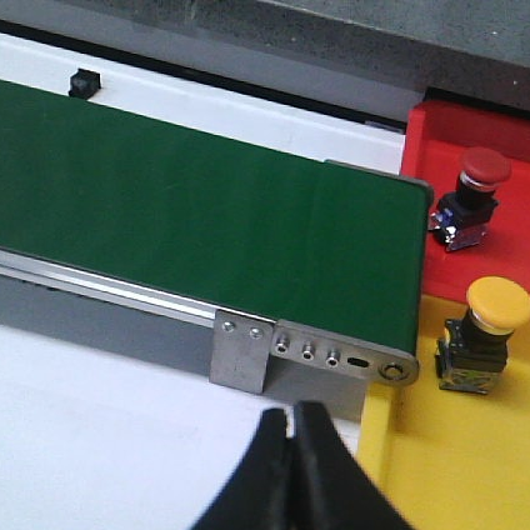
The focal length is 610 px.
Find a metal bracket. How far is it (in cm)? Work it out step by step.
Position in the image: (241, 336)
Edge pixels: (213, 346), (268, 356)
Apparent size = √((268 - 213)² + (356 - 346)²) = 56 px
Actual size ≈ 3.2 cm
Distance from the camera = focal length × actual size / apparent size = 610 × 3.2 / 56 = 34.9 cm
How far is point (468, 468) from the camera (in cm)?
36.1
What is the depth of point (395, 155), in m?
0.58
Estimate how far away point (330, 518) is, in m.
0.08
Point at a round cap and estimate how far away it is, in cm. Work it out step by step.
Position in the image: (500, 303)
Edge pixels: (477, 280), (521, 324)
Apparent size = √((521 - 477)² + (324 - 280)²) = 62 px
Actual size ≈ 3.5 cm
Distance from the camera = focal length × actual size / apparent size = 610 × 3.5 / 62 = 34.4 cm
